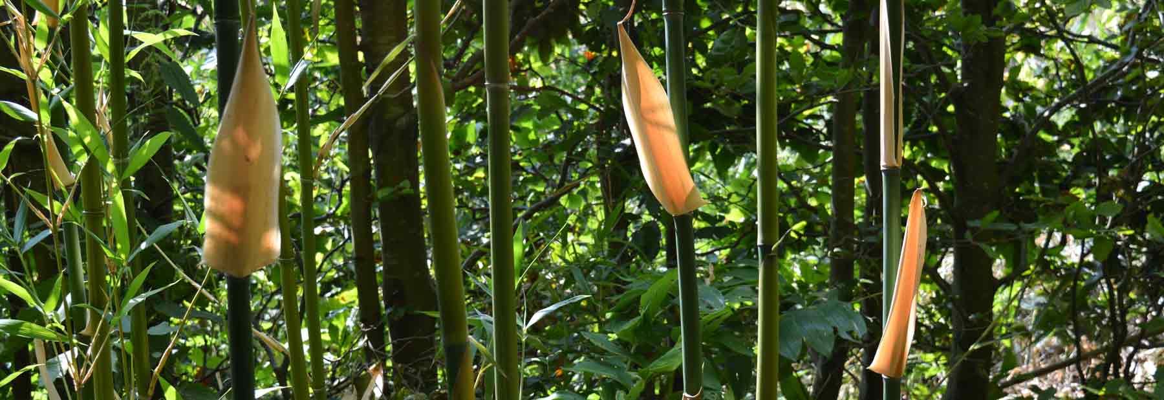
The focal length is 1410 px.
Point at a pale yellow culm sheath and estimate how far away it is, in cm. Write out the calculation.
Pixel: (656, 132)
Endpoints: (618, 27), (683, 213)
Size in pixels = sqrt((683 - 618)^2 + (213 - 27)^2) = 197 px
True size: about 25.0 cm
Distance = focal length * true size / size in pixels = 1410 * 25.0 / 197 = 178.9 cm
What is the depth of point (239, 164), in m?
1.474
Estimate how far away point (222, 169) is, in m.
1.475
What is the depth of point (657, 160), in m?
1.802
